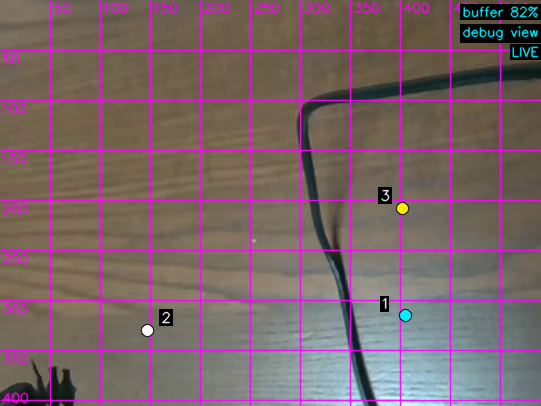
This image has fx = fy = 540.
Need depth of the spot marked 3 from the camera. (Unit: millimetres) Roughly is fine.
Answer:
299 mm.
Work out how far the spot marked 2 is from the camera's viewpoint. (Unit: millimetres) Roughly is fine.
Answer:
377 mm.
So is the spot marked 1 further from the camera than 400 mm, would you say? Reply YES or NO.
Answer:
NO.
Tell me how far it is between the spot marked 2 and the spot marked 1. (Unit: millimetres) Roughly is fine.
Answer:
179 mm.
